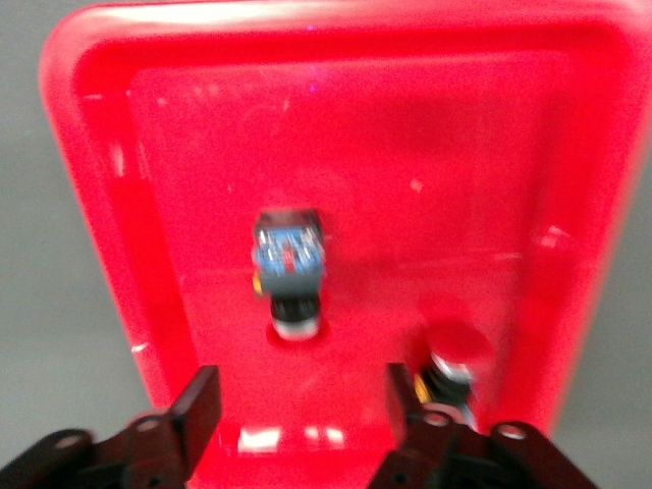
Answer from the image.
the point at (x=594, y=428) vs the point at (x=36, y=219), which is further away
Reply in plain English.
Answer: Of the point at (x=594, y=428) and the point at (x=36, y=219), the one with the larger depth is the point at (x=594, y=428).
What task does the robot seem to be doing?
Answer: It seems to be picking up or placing a small part with its gripper.
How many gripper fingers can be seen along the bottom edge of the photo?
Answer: Two
The point at (x=8, y=335) — depth (mm)? Reply in plain English.
Answer: From where the picture was taken, the point at (x=8, y=335) is about 266 mm away.
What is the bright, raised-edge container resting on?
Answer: A grey surface
